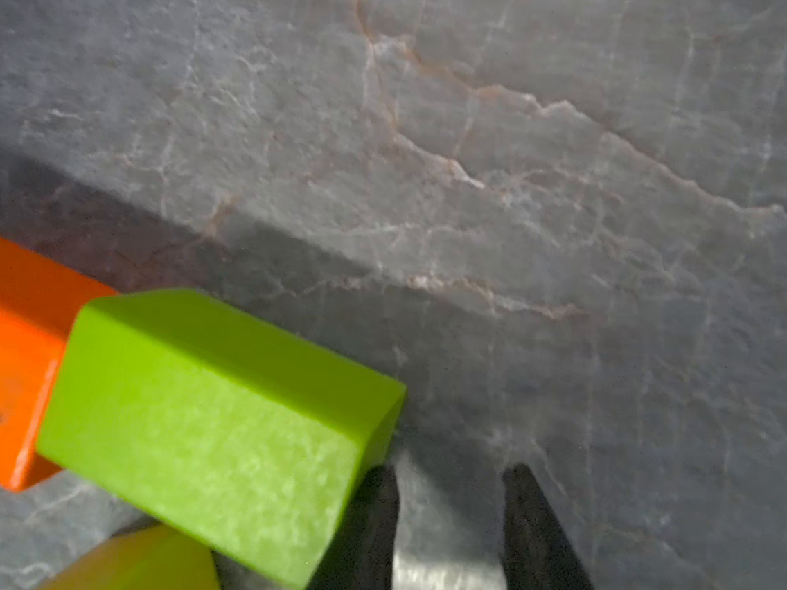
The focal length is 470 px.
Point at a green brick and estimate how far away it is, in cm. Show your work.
Position in the image: (229, 426)
Edge pixels: (63, 358), (354, 489)
Apparent span = √((354 - 63)² + (489 - 358)²) = 319 px
Actual span ≈ 5.6 cm
Depth = focal length × actual span / apparent span = 470 × 5.6 / 319 = 8.3 cm
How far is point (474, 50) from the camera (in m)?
0.11
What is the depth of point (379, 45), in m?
0.11
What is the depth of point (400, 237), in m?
0.11
